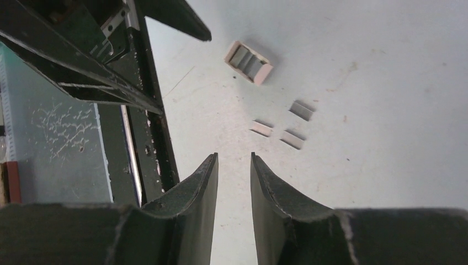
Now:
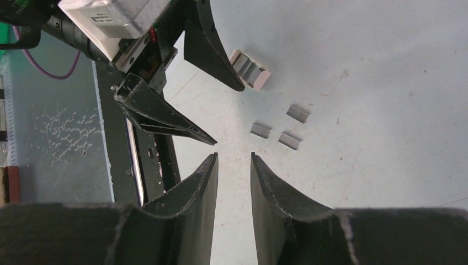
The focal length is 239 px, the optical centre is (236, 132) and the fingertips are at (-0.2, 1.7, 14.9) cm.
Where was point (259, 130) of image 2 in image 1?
[261, 128]
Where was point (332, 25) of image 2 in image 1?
[340, 12]
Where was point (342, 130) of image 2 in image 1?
[350, 129]
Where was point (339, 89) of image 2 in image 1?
[347, 83]
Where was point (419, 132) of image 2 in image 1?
[435, 132]
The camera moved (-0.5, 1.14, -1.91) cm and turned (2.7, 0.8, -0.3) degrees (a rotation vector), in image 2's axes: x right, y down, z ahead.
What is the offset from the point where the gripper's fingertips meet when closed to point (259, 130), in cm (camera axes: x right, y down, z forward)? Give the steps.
In image 1: (261, 128)
Lens distortion: small
Corrected for the turn = (261, 128) rotated by (-2.7, -0.8, 0.3) degrees = (258, 139)
Disparity in y = 139 - 130 = 9 px, too small to triangulate
Depth by eye ≈ 32.0 cm
Right of the camera = (x - centre x) × depth / focal length = (259 - 236) × 32.0 / 239 = 3.1 cm
Down from the camera = (y - centre y) × depth / focal length = (130 - 132) × 32.0 / 239 = -0.3 cm
From the fingertips = (right, down, depth) - fingertips = (3.1, -0.3, 32.0) - (-0.2, 1.7, 14.9) = (3.3, -2.0, 17.1) cm
Would the fingertips close on that exact spot? no
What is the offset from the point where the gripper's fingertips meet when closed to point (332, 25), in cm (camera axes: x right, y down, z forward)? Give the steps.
In image 1: (340, 12)
Lens distortion: small
Corrected for the turn = (340, 12) rotated by (-2.7, -0.8, 0.3) degrees = (334, 27)
Disparity in x = 334 - 332 = 2 px, too small to triangulate
Depth by eye ≈ 28.8 cm
Right of the camera ≈ 11.8 cm
Down from the camera ≈ -13.1 cm
From the fingertips = (right, down, depth) - fingertips = (11.8, -13.1, 28.8) - (-0.2, 1.7, 14.9) = (12.0, -14.8, 13.9) cm
Would the fingertips close on that exact spot? no
